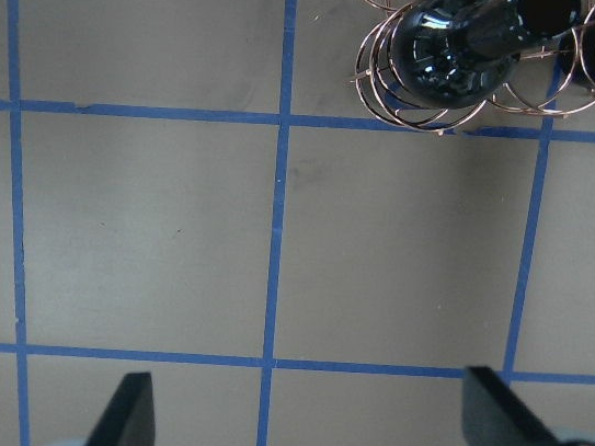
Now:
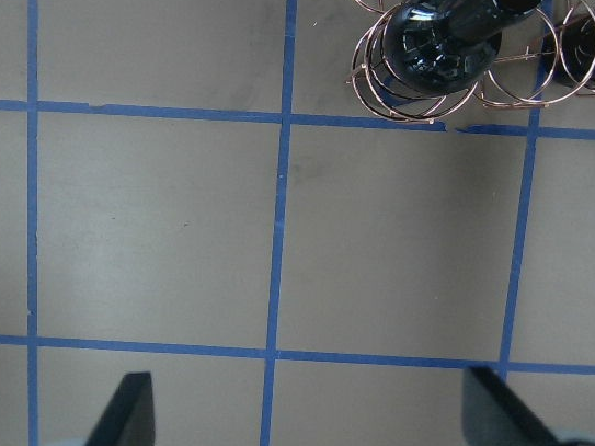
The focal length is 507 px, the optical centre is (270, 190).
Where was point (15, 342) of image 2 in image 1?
[4, 350]
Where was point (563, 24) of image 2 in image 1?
[584, 23]
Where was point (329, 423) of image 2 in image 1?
[327, 431]
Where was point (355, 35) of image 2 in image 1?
[360, 31]
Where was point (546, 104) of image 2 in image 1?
[564, 115]
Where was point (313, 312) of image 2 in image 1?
[312, 321]
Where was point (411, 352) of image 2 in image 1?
[413, 361]
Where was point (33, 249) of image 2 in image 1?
[19, 255]
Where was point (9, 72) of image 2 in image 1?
out of view
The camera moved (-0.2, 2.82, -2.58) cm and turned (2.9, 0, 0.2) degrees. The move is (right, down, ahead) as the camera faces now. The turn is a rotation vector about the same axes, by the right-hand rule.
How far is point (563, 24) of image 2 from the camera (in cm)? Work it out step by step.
In image 1: (584, 23)
Lens distortion: small
With the camera's turn undone = (584, 23) rotated by (-2.9, 0, -0.2) degrees = (579, 50)
Disparity in y = 50 - 24 = 26 px
Pixels from centre = 50 - 190 = -140 px
Depth = (focal length · move down - pixels from centre · move ahead) / disparity = (507 · 2.82 - (-140) · (-2.58)) / 26 = (1429.74 - 361.2) / 26 = 1068.54 / 26 = 41.1 cm
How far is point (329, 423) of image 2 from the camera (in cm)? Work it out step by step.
In image 1: (327, 431)
Lens distortion: small
With the camera's turn undone = (327, 431) rotated by (-2.9, 0, -0.2) degrees = (329, 463)
Disparity in y = 463 - 423 = 40 px
Pixels from centre = 463 - 190 = 273 px
Depth = (focal length · move down - pixels from centre · move ahead) / disparity = (507 · 2.82 - 273 · (-2.58)) / 40 = (1429.74 - (-704.34)) / 40 = 2134.08 / 40 = 53.4 cm
